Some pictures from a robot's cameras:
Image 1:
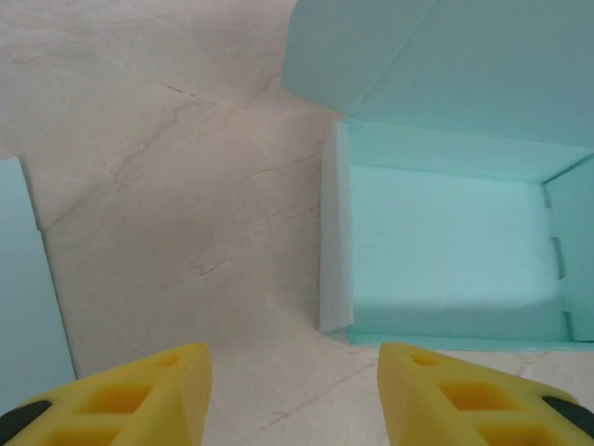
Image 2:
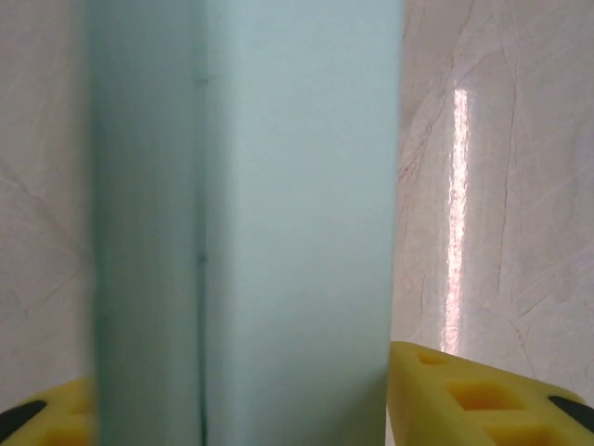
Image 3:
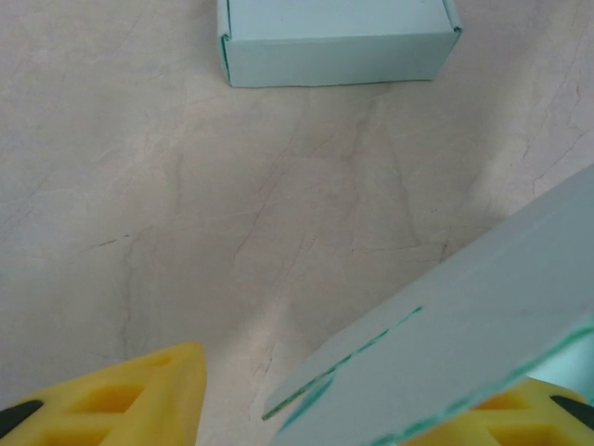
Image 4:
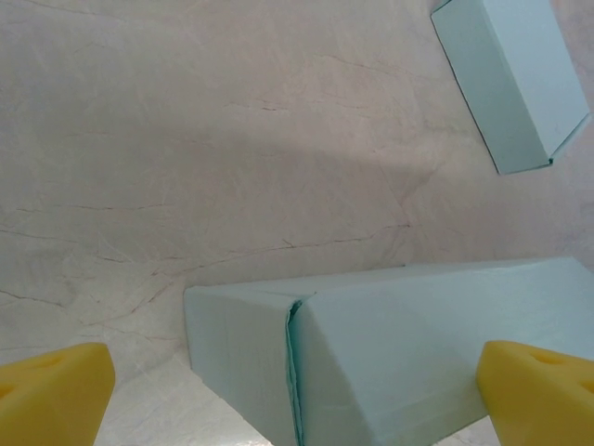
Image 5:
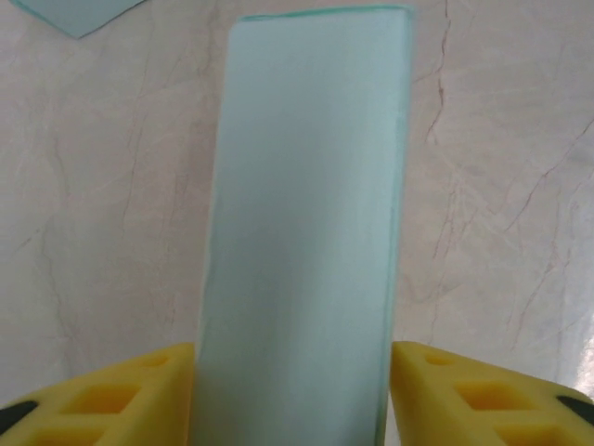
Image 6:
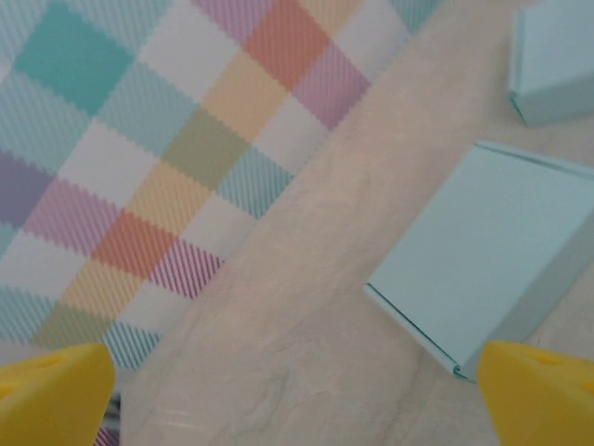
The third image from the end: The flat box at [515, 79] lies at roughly 27.4 cm from the camera.
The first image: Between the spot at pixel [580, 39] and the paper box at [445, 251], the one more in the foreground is the spot at pixel [580, 39].
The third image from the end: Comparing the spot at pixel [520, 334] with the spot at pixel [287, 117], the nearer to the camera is the spot at pixel [520, 334].
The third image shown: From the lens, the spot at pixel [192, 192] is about 22.4 cm away.
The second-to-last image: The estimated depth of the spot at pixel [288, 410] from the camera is 7.6 cm.
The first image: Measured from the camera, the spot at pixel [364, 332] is 19.2 cm away.
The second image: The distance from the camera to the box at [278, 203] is 6.9 cm.
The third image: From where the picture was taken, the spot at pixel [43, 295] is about 19.8 cm away.
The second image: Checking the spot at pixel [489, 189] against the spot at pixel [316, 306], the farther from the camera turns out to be the spot at pixel [489, 189].
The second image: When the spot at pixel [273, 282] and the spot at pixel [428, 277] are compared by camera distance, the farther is the spot at pixel [428, 277].
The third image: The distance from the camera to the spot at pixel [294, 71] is 24.4 cm.
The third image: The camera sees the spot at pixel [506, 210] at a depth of 23.3 cm.
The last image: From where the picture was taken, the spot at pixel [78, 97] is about 41.2 cm away.
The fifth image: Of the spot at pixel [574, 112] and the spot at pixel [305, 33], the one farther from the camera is the spot at pixel [574, 112].
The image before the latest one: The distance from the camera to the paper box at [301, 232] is 7.7 cm.
